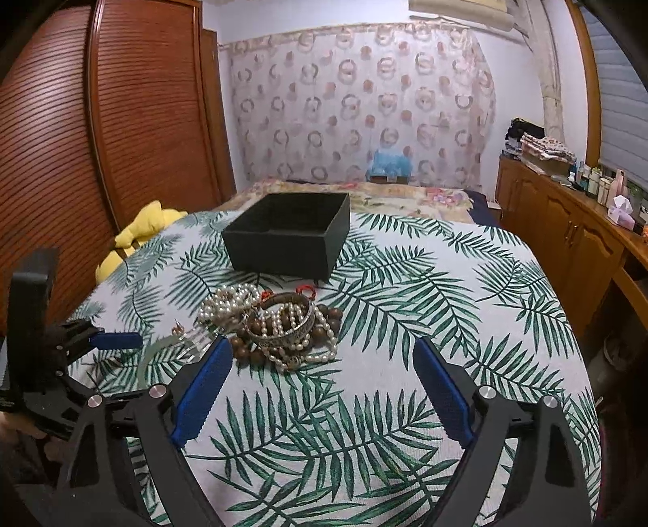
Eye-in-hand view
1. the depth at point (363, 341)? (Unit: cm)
20.6 cm from the camera.
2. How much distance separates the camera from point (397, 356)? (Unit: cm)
The camera is 19.0 cm from point (397, 356).
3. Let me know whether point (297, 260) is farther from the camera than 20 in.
no
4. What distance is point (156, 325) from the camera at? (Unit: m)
Somewhere near 0.237 m.
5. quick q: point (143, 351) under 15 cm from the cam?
no
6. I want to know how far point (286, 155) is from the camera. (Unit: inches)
Its depth is about 82.9 in.
